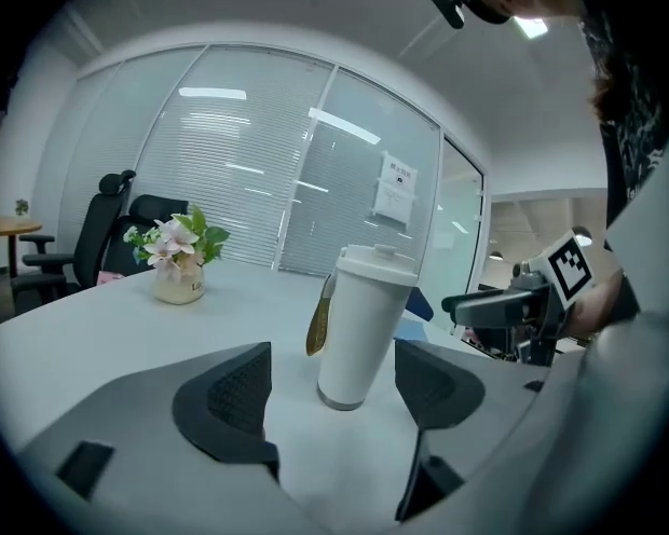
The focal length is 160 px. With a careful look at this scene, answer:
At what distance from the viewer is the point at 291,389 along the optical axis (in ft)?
0.588

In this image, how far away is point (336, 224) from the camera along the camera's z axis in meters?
0.934

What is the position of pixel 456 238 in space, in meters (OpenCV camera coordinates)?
(1.302, -0.302, 1.481)

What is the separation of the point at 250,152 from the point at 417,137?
1.183m

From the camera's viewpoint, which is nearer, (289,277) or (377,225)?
(289,277)

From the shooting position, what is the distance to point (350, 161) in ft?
2.902

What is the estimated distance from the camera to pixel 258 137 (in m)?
0.709

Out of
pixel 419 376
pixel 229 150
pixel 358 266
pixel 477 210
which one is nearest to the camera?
pixel 419 376

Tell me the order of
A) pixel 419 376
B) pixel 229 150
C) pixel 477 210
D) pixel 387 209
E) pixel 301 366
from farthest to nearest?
pixel 477 210
pixel 387 209
pixel 229 150
pixel 301 366
pixel 419 376

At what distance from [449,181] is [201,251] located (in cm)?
195.0

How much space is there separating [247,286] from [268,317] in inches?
8.52

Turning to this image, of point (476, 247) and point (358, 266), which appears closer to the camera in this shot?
point (358, 266)

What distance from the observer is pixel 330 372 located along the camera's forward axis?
0.546ft

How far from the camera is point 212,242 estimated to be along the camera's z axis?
0.321 metres

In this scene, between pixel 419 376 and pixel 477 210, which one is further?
pixel 477 210

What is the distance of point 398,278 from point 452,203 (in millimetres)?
1813

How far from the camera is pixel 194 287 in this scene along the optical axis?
0.307 meters

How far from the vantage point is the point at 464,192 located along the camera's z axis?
1.407m

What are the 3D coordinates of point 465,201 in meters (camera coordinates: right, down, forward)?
(1.444, -0.730, 1.433)

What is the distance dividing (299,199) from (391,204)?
0.591 m

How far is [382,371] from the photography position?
25.5cm

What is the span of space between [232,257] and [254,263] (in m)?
0.122

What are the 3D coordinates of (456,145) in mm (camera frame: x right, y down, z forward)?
(1178, -1178, 1117)
